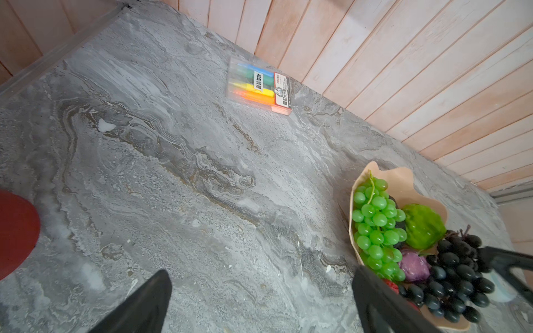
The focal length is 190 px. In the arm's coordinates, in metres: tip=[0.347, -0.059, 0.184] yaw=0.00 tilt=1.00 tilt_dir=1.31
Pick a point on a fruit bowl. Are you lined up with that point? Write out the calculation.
Fruit bowl: pixel (398, 177)
Spot straight below the gripper: (213, 275)
Gap right in the image ~ 0.316 m
Gap up in the image ~ 0.150 m
Image right, in the arm's axes = (cos(yaw), sin(yaw)) = (cos(0.00), sin(0.00)) = (1.000, 0.000)
Image up, in the arm's axes = (-sin(yaw), cos(yaw)) = (0.000, 1.000)
Move = gap right * image right + gap up * image up = 0.316 * (1.000, 0.000) + 0.150 * (0.000, 1.000) = (0.316, 0.150) m
New position = tip + move = (0.347, -0.059) + (0.316, 0.150) = (0.663, 0.091) m
Length of the move = sqrt(0.316**2 + 0.150**2) = 0.350 m
Lined up (within 0.02 m)? 0.350 >= 0.02, so no
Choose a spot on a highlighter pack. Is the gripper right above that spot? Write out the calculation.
Highlighter pack: pixel (258, 87)
Spot straight below the gripper: (213, 275)
Gap right in the image ~ 0.049 m
Gap up in the image ~ 0.310 m
Image right, in the arm's axes = (cos(yaw), sin(yaw)) = (cos(0.00), sin(0.00)) = (1.000, 0.000)
Image up, in the arm's axes = (-sin(yaw), cos(yaw)) = (0.000, 1.000)
Move = gap right * image right + gap up * image up = 0.049 * (1.000, 0.000) + 0.310 * (0.000, 1.000) = (0.049, 0.310) m
New position = tip + move = (0.347, -0.059) + (0.049, 0.310) = (0.396, 0.251) m
Length of the move = sqrt(0.049**2 + 0.310**2) = 0.314 m
Lined up (within 0.02 m)? 0.314 >= 0.02, so no
